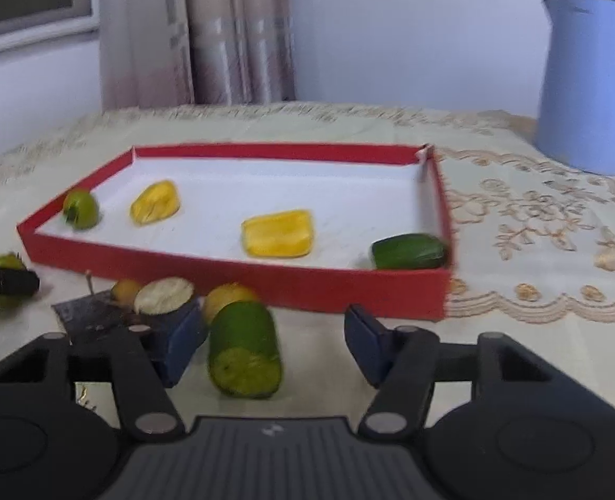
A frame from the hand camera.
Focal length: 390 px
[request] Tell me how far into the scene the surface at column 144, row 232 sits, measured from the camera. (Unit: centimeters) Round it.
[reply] around 30 centimeters
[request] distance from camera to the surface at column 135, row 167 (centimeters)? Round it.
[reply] around 40 centimeters
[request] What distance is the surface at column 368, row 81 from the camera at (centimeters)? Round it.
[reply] around 121 centimeters
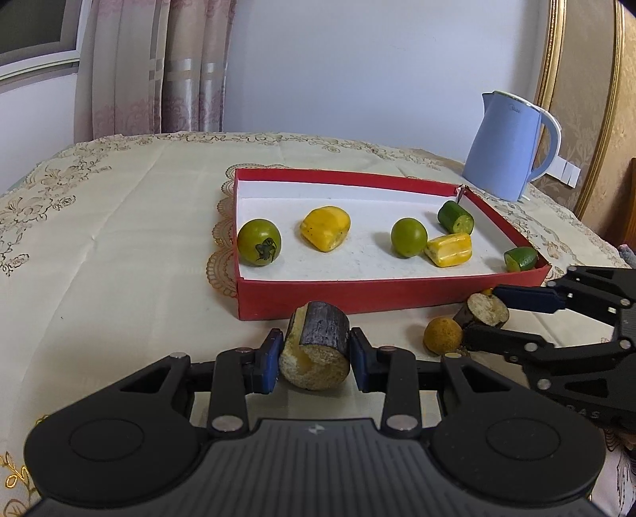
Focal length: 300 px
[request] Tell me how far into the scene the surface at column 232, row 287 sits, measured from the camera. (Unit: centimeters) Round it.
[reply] around 21 centimeters
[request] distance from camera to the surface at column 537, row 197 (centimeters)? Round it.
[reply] around 67 centimeters
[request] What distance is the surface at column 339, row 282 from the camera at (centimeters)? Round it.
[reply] around 18 centimeters
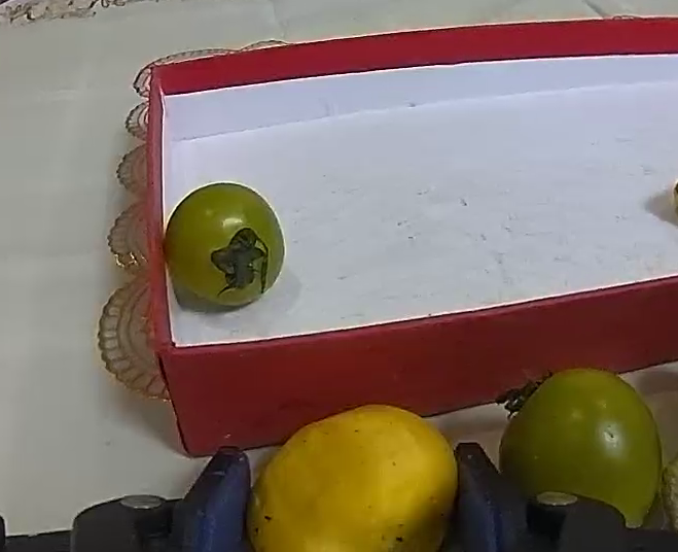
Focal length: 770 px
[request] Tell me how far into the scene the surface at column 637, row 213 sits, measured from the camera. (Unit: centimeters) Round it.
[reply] around 26 centimeters
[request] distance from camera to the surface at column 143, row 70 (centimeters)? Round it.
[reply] around 41 centimeters
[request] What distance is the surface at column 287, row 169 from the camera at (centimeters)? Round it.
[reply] around 29 centimeters
